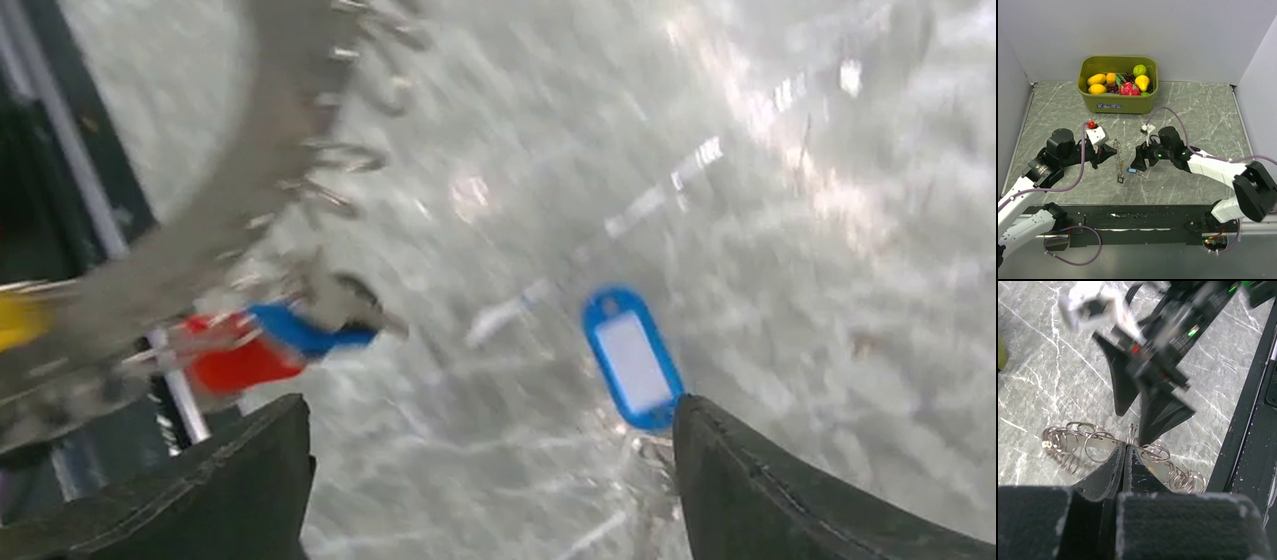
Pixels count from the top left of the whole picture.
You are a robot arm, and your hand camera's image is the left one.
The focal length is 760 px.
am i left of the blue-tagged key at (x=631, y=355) Yes.
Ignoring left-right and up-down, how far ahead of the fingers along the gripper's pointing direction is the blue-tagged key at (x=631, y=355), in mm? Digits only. 67
